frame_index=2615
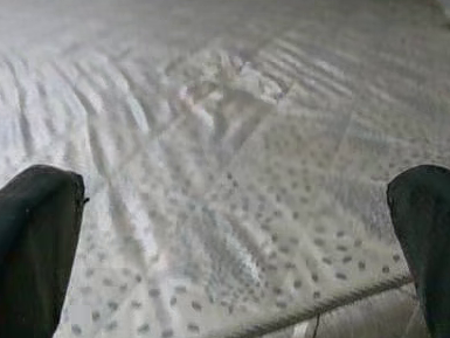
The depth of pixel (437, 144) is 54.7 cm.
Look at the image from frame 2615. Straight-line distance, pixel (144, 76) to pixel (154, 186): 28.9 cm.
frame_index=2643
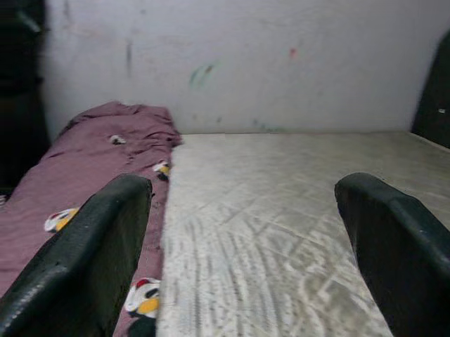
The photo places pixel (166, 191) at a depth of 85.7 cm.
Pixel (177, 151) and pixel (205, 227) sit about 50.5 cm from each other.
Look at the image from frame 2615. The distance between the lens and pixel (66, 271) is 9.4 cm.
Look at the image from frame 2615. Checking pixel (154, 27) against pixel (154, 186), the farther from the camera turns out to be pixel (154, 27).
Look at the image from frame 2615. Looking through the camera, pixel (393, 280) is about 35.9 cm away.
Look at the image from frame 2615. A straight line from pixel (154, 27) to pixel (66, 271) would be 87.6 cm long.
